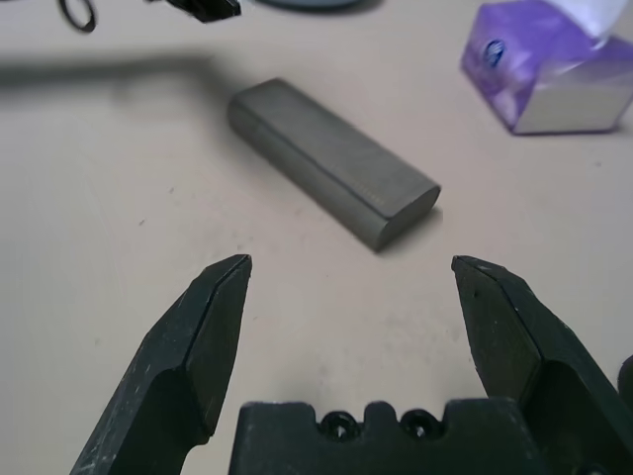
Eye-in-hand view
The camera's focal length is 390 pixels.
Operator: Estimate, in the real 3D scene, the distance from the spot at pixel (606, 350) to the spot at pixel (581, 455). Answer in inches. Roughly is fine.
Robot: 7
Operator: The spot at pixel (45, 217) and the spot at pixel (361, 95): distance? Answer in inches. Roughly is fine.
Robot: 10
Operator: Can you estimate how far the spot at pixel (88, 239) is from the spot at pixel (248, 21)? Answer in inches. Roughly is fine.
Robot: 13
Operator: I'd like the distance from the camera to the spot at pixel (45, 217). Answer in inches. Roughly is fine.
Robot: 9
